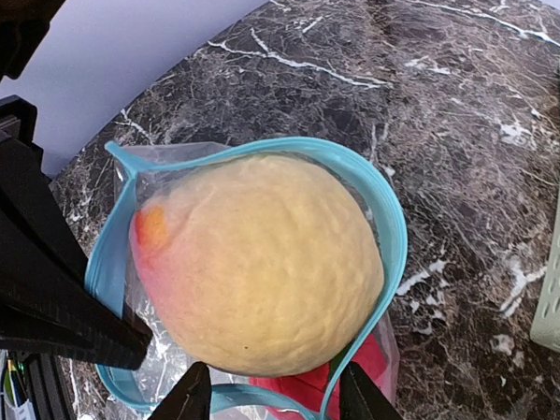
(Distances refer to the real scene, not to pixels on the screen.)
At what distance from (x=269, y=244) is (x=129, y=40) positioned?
0.46m

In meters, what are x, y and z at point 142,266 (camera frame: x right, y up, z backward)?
(-0.037, -0.015, -0.080)

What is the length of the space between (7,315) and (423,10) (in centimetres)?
43.6

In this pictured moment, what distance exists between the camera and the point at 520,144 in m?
0.20

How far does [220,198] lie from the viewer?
78 mm

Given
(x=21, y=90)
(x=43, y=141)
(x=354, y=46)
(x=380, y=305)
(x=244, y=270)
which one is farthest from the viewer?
(x=43, y=141)

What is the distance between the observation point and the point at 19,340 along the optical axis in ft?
0.25

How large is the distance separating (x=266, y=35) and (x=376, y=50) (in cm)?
15.4

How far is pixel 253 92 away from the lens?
1.057ft

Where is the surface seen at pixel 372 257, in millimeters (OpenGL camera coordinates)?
(27, -14, -89)

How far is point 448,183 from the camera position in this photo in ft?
0.68

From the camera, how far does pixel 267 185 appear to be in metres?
0.08

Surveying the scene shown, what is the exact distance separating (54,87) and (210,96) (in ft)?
0.84

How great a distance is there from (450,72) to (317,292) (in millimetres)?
270

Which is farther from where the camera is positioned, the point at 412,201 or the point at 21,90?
the point at 21,90

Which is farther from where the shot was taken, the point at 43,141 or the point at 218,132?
the point at 43,141

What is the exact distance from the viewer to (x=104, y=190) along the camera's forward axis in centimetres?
34.2

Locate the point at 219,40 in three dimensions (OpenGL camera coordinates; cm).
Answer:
(-8.6, 24.2, -40.9)

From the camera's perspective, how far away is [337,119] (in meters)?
0.27

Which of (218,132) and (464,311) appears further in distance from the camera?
(218,132)

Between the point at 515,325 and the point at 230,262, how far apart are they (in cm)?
18.2

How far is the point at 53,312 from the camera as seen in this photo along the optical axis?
0.07 metres

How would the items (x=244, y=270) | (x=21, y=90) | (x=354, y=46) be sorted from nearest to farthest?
(x=244, y=270)
(x=354, y=46)
(x=21, y=90)
